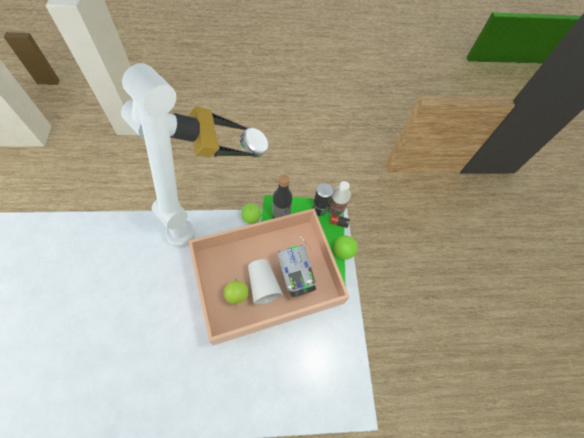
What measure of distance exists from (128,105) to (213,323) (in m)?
0.613

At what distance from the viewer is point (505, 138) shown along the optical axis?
193.0 centimetres

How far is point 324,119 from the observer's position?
7.766 ft

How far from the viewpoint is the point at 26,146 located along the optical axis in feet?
6.913

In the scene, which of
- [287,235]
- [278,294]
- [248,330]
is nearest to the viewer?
[248,330]

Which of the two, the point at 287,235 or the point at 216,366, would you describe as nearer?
the point at 216,366

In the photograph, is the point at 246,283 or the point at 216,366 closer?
the point at 216,366

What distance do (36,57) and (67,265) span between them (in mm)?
1829

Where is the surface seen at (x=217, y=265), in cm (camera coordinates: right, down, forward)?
(-23.0, 14.6, 108.7)

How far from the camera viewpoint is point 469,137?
6.327 feet

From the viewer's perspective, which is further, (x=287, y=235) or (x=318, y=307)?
(x=287, y=235)

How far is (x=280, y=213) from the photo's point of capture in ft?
3.602

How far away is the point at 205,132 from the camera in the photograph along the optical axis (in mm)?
900

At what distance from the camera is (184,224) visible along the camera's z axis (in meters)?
1.060

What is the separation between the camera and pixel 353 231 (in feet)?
6.518

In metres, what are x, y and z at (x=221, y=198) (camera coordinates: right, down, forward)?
(-0.409, -0.119, 2.031)

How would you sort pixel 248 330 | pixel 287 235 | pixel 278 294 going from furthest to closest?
pixel 287 235, pixel 278 294, pixel 248 330

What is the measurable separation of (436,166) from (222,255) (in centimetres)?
159.2

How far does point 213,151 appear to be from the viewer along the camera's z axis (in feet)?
2.989

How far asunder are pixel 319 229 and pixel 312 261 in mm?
108

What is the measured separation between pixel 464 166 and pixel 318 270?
1.533 metres

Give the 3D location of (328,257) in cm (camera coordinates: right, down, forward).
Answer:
(11.1, 11.9, 107.7)

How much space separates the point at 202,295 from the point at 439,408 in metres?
1.285
